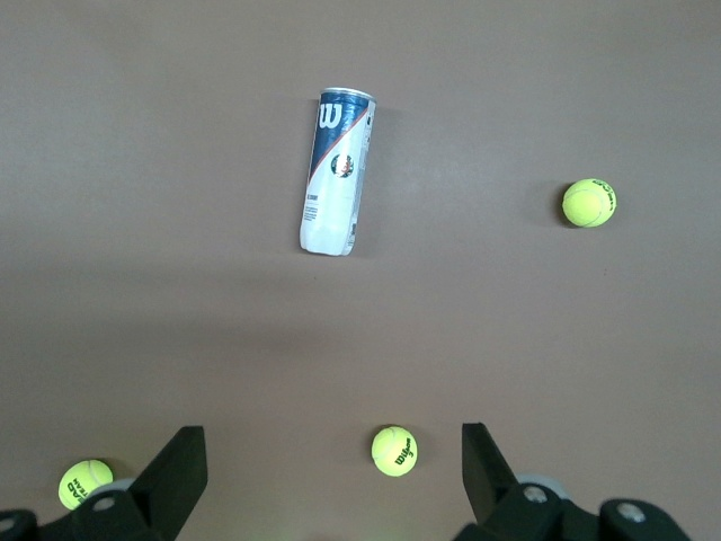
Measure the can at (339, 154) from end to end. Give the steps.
Physical size ≈ 20.9 cm
Endpoints: (324, 254), (349, 89)
Apparent size = sqrt((349 - 324)^2 + (254 - 89)^2) = 167 px
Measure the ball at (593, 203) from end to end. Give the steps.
Physical size ≈ 6.8 cm
Endpoints: (562, 203), (615, 203)
Apparent size = 615 - 562 = 53 px
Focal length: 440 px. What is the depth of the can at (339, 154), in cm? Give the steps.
Depth = focal length * physical size / apparent size = 440 * 20.9 / 167 = 55.1 cm
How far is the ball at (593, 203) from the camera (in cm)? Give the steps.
Depth = focal length * physical size / apparent size = 440 * 6.8 / 53 = 56.5 cm
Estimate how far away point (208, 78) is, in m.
0.60
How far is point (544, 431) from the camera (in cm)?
68.2
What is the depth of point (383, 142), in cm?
61.6
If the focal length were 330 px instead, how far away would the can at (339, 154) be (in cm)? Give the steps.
Depth = focal length * physical size / apparent size = 330 * 20.9 / 167 = 41.3 cm
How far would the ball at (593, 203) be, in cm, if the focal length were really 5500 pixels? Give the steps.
Depth = focal length * physical size / apparent size = 5500 * 6.8 / 53 = 705.7 cm
